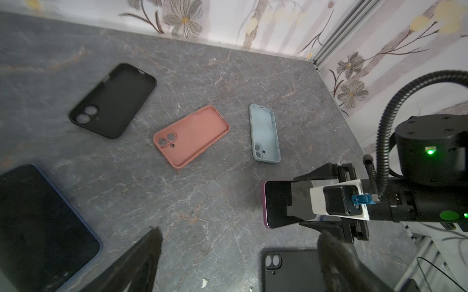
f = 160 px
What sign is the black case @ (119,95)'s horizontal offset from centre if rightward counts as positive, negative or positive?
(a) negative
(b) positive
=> a
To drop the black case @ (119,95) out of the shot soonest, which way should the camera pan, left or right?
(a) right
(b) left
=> a
